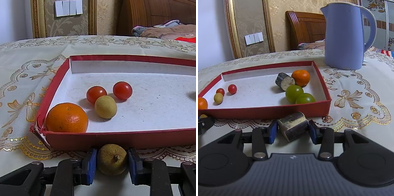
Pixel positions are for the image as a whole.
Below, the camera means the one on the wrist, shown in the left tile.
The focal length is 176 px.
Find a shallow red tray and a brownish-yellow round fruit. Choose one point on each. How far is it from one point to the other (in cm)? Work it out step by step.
Shallow red tray: pixel (160, 138), depth: about 16.5 cm
Brownish-yellow round fruit: pixel (112, 159), depth: about 13.6 cm
Difference in the image plane: about 4.8 cm
Depth difference = 16.5 - 13.6 = 2.9 cm
Total distance = sqrt(difference in the image plane^2 + depth difference^2) = sqrt(4.8^2 + 2.9^2) = 5.6 cm
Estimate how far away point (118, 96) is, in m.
0.249
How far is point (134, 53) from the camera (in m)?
0.438
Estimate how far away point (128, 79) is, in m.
0.308
